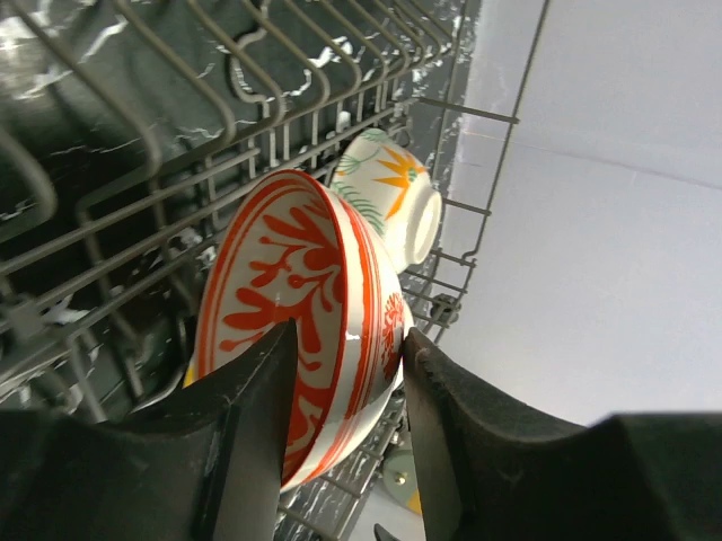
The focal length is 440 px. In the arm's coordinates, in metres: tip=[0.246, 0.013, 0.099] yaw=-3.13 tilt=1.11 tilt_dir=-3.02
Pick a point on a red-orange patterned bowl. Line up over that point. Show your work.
Red-orange patterned bowl: pixel (299, 256)
Where the gripper would land: (156, 252)
Error right in the picture ~ 0.029 m
Error up in the picture ~ -0.005 m
Picture right, in the arm's axes = (cos(yaw), sin(yaw)) = (cos(-3.13), sin(-3.13)) = (-1.000, -0.012)
Picture up, in the arm's axes = (-sin(yaw), cos(yaw)) = (0.012, -1.000)
Move = error right * picture right + error up * picture up = 0.029 * (-1.000, -0.012) + (-0.005) * (0.012, -1.000) = (-0.029, 0.005) m
Target = tip + move = (0.246, 0.013) + (-0.029, 0.005) = (0.217, 0.018) m
Distance to move = sqrt((-0.029)**2 + 0.005**2) = 0.029 m
Lined up to begin with (within 0.02 m)? 0.029 >= 0.02, so no
